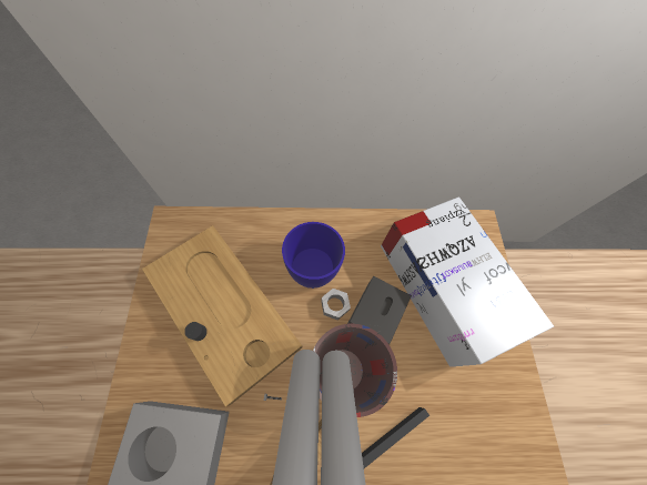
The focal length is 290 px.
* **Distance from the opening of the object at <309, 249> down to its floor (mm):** 56
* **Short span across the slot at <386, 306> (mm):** 9
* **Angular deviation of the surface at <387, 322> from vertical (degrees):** 90
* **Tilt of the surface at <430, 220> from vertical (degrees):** 90
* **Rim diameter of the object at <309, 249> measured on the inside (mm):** 67
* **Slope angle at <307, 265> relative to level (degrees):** 0
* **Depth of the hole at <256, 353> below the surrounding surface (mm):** 15
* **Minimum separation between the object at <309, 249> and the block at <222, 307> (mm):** 39
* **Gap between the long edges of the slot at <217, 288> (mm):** 41
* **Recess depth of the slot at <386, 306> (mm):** 7
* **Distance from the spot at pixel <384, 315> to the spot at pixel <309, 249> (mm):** 133
